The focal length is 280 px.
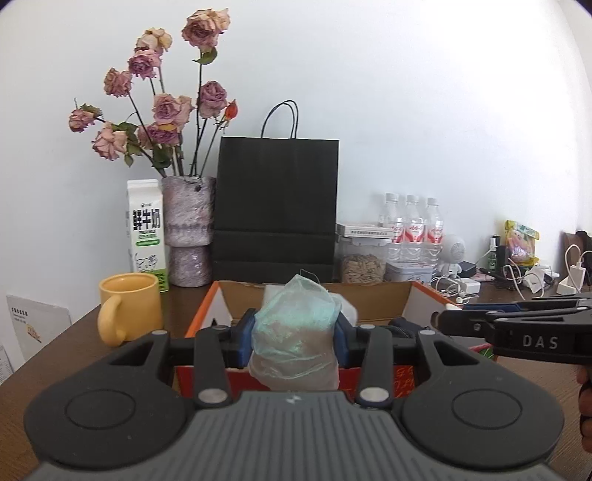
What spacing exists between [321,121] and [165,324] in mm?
567

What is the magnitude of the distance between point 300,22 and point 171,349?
0.817m

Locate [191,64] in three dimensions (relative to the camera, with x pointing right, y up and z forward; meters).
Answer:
(-0.272, 0.482, 0.577)

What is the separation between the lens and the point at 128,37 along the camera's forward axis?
1.756 feet

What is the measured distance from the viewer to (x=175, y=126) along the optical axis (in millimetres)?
431

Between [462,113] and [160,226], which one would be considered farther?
[462,113]

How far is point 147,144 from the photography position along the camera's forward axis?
0.523 metres

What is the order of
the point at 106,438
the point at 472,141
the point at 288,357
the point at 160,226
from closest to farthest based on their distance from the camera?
the point at 106,438 → the point at 288,357 → the point at 160,226 → the point at 472,141

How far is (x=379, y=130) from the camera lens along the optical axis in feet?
2.123

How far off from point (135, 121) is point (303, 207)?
501mm

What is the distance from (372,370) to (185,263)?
1.832ft

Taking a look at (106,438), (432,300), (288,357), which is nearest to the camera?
(106,438)

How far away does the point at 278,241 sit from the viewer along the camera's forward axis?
569 millimetres

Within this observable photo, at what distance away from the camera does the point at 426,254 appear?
66.7cm

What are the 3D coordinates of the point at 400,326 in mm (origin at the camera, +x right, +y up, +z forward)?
(138, -103, 329)

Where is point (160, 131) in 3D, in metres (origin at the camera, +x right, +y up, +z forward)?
(-0.243, 0.210, 0.426)

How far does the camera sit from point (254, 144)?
54.4 centimetres

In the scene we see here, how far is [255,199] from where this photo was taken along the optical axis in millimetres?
555

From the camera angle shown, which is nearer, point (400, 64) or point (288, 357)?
point (288, 357)

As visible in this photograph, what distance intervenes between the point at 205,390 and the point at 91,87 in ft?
3.046

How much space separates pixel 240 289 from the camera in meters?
0.409

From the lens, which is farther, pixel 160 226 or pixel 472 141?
pixel 472 141

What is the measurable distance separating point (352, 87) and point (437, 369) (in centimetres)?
72.3
